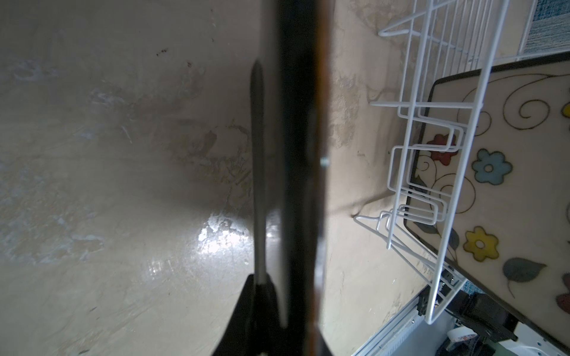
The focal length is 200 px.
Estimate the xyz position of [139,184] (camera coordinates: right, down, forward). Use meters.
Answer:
(-0.097, 0.009, 0.145)

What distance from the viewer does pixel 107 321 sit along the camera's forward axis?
0.16 meters

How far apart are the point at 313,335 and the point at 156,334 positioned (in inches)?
7.31

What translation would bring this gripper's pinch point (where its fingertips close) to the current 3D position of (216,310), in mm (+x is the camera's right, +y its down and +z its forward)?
(-58, 82, 111)

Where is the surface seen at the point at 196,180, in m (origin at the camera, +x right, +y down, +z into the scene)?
(-0.064, 0.006, 0.165)

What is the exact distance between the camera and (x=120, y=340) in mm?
164

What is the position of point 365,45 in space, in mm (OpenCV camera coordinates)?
(108, -138, 232)

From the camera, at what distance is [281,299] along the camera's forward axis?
0.08 meters

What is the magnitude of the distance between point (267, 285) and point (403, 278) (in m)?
0.50

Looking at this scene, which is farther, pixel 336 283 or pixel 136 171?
pixel 336 283

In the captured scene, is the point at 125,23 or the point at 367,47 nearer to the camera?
the point at 125,23

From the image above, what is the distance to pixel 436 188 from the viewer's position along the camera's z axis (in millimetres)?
274

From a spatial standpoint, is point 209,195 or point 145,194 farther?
point 209,195

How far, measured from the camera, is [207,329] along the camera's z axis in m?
0.20

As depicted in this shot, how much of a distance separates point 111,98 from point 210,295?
0.18 m

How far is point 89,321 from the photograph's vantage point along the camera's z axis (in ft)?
0.49

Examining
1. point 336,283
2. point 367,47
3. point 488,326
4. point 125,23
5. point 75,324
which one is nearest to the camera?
point 125,23

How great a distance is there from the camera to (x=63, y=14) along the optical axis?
0.357ft

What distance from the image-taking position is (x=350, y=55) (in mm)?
224

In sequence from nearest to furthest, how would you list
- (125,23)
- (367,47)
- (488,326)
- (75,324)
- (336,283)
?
(125,23), (75,324), (367,47), (336,283), (488,326)

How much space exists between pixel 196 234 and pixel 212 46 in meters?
0.14

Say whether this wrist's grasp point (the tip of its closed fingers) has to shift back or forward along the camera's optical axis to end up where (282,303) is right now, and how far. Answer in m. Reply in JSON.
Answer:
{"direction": "back", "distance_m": 0.020}

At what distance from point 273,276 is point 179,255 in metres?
0.08

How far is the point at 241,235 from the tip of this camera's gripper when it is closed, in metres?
0.11

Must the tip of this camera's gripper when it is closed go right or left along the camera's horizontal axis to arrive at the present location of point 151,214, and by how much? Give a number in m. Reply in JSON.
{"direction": "left", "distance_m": 0.093}

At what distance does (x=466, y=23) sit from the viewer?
1.126 feet

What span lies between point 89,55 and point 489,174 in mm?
363
